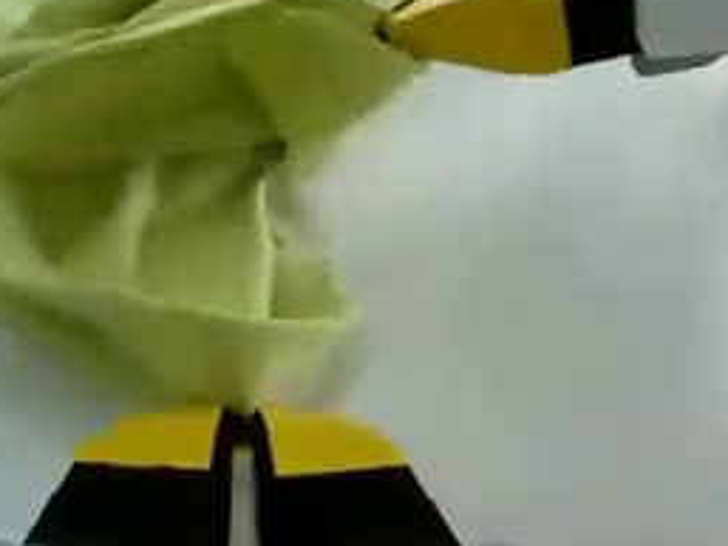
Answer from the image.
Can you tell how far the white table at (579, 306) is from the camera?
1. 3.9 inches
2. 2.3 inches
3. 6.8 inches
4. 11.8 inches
3

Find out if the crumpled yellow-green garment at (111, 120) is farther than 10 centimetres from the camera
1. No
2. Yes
2

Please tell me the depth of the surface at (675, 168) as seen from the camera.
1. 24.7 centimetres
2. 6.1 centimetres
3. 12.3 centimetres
1

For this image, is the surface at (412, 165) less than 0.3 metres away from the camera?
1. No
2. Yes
2

